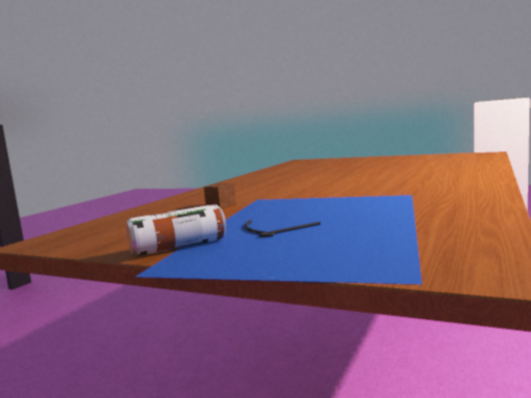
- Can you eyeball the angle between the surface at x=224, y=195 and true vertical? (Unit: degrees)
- 1°
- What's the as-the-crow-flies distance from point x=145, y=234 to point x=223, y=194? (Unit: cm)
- 33.3 cm
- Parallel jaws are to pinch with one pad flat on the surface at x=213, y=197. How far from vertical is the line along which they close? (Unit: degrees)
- 90°
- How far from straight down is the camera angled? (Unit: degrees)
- 80°
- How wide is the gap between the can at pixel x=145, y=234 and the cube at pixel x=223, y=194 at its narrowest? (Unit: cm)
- 21.9 cm
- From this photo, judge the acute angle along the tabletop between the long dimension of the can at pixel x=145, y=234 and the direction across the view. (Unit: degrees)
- 26°
